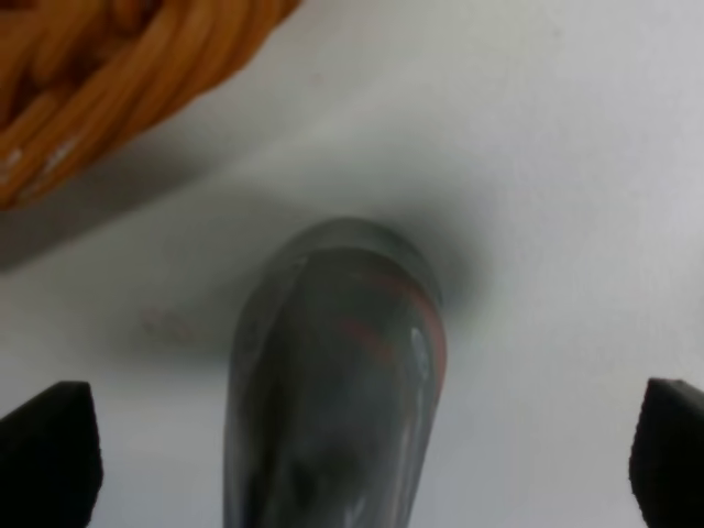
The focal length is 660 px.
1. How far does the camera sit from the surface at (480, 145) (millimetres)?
160 millimetres
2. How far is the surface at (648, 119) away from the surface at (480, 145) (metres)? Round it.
0.04 metres
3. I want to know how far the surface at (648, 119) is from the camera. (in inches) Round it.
6 inches
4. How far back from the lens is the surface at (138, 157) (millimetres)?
169 millimetres
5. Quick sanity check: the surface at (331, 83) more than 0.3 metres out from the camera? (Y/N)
N
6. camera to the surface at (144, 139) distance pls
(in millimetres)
167 millimetres
